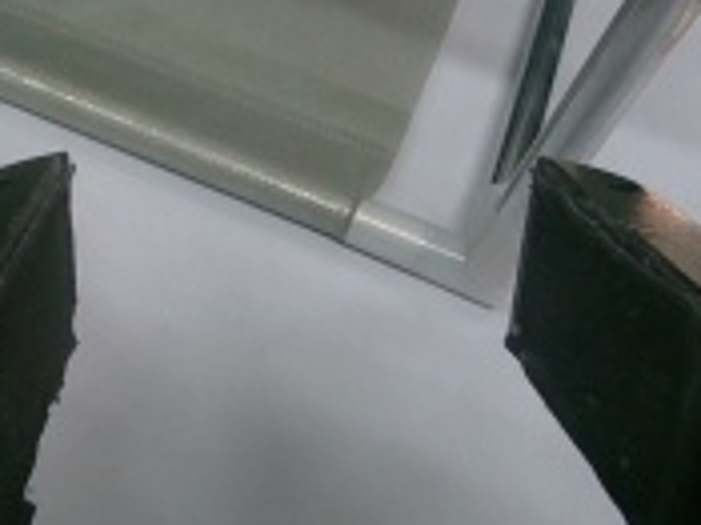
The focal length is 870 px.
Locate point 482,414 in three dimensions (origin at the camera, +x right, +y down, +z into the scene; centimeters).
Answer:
(2.5, 2.9, 18.1)

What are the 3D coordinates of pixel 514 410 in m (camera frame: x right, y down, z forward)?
(0.031, 0.029, 0.183)

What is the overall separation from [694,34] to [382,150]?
0.119 metres

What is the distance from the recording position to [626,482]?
8.7 cm

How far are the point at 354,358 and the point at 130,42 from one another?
0.097 m

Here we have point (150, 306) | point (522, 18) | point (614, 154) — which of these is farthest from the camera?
point (522, 18)

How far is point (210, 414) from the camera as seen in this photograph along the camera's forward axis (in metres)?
0.166

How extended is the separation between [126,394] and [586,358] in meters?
0.097

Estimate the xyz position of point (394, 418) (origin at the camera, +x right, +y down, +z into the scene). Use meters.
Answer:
(0.008, 0.030, 0.175)

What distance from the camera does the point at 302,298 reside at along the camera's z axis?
0.607ft

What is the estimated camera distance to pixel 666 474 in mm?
81

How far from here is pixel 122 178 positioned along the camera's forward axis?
0.626 ft

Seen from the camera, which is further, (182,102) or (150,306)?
(182,102)

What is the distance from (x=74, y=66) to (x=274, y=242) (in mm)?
66

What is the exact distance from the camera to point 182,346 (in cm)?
17.2

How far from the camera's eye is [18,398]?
0.257 feet

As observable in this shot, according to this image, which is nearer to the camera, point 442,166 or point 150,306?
point 150,306

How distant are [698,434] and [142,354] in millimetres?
113

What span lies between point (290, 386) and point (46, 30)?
0.356ft

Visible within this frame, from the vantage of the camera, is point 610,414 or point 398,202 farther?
point 398,202

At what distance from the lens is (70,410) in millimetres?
159

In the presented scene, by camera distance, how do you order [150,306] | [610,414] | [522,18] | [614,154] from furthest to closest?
[522,18] → [614,154] → [150,306] → [610,414]

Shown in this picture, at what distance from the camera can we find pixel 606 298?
0.089m
